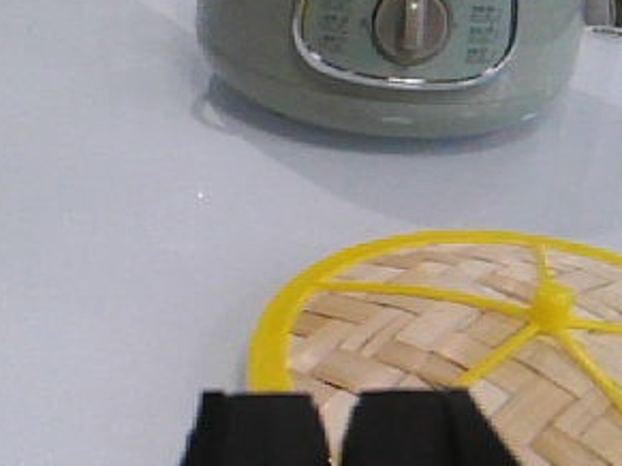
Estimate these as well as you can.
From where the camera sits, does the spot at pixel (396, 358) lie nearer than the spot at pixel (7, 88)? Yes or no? Yes
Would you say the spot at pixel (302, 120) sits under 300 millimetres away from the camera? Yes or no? No
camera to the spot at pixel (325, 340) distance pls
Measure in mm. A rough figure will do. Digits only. 400
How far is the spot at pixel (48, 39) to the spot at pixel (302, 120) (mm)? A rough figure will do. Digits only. 229
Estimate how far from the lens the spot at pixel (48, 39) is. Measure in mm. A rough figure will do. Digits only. 732
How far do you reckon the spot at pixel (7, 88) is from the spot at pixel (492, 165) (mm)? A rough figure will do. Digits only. 300
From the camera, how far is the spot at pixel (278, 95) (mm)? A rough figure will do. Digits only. 599
